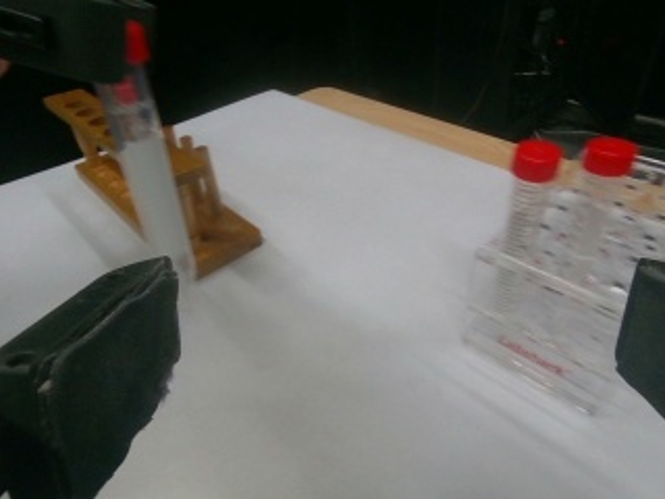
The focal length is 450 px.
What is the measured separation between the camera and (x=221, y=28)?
48.64 inches

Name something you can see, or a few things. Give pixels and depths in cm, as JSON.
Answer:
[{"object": "wooden rack", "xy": [229, 238], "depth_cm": 35.4}, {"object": "white tabletop", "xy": [348, 312], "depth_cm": 30.2}, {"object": "tube", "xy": [154, 175], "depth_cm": 16.8}]

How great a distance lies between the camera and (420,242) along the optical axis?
356 millimetres

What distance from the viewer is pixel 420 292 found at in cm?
31.2

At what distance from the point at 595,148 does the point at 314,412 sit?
0.627 feet

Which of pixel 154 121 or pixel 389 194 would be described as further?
pixel 389 194

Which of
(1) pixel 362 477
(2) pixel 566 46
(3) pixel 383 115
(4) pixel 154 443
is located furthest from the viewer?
(2) pixel 566 46

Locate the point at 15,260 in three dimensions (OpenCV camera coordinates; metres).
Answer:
(-0.258, 0.009, 0.377)

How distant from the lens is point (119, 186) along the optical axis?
432 millimetres

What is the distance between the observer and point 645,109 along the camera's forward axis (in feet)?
6.081

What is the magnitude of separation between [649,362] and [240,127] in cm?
53.5

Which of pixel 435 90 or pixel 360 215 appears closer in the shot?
pixel 360 215

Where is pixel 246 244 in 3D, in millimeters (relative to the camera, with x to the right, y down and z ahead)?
(-67, -4, 357)

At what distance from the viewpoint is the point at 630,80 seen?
140.1cm

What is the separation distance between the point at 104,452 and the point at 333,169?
16.05 inches

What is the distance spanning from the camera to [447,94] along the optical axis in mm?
1553

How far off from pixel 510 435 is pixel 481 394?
0.086ft

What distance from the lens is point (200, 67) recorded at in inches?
48.43
